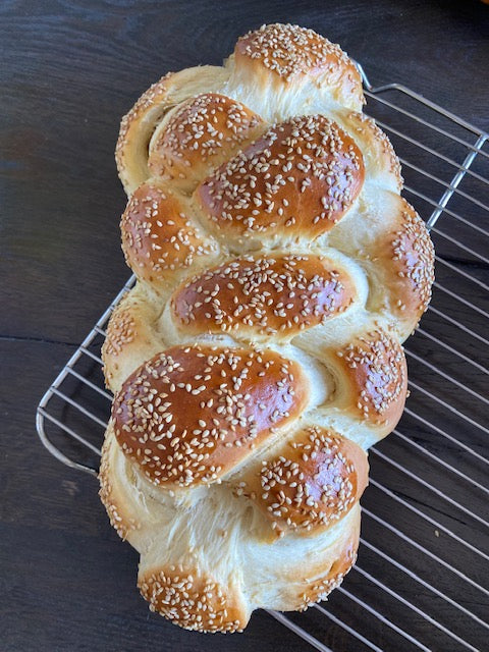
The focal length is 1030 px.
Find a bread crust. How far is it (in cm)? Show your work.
Location: (255, 326)
Opposite edges: (226, 628), (287, 24)
Span in pixels = sqrt((287 - 226)**2 + (628 - 24)**2) = 607 px
Actual span ~ 34.0 cm
Depth = focal length * actual span / span in pixels = 1030 * 34.0 / 607 = 57.7 cm
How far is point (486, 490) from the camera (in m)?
0.66
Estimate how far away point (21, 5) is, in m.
0.75
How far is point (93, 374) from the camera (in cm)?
71.0
